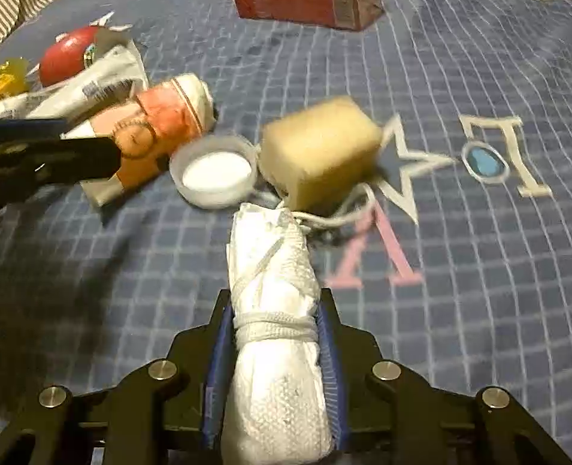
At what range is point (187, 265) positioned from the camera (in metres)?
0.149

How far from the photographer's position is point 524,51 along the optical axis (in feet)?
0.686

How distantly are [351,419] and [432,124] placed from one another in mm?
163

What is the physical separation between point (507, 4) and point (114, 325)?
399 mm

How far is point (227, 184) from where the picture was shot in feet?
0.524

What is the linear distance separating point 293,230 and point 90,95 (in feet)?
0.598

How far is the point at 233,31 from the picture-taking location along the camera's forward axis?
0.288 metres

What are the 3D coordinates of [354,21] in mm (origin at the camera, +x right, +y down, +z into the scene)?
(54, -161, 249)

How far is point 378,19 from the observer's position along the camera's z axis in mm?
259

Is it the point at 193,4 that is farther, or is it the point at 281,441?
the point at 193,4

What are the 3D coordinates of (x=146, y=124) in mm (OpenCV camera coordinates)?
(-72, -55, 175)

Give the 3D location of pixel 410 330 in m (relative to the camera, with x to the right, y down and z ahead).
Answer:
(0.045, 0.036, 0.127)

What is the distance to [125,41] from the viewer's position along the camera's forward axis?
0.750 ft

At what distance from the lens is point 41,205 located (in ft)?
0.634

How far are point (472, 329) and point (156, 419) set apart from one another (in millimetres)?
111

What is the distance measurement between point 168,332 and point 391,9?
0.298 meters

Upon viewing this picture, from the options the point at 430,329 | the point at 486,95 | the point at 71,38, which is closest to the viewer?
the point at 430,329

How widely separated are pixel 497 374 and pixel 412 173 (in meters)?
0.099

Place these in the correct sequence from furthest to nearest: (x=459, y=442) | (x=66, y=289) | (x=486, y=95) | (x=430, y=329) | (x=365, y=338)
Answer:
1. (x=486, y=95)
2. (x=66, y=289)
3. (x=430, y=329)
4. (x=365, y=338)
5. (x=459, y=442)

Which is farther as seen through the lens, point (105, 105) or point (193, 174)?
point (105, 105)

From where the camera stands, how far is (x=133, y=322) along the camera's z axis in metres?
0.139

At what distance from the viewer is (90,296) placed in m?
0.150

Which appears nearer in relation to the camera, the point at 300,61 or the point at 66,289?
the point at 66,289
